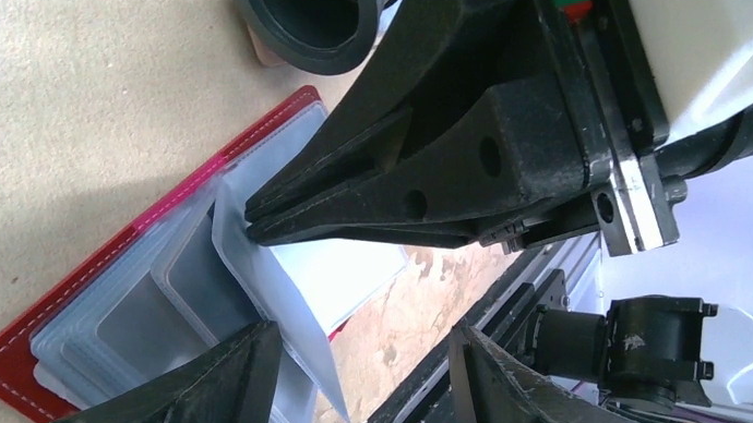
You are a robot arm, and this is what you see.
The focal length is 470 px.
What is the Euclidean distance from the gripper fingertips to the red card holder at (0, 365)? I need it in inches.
4in
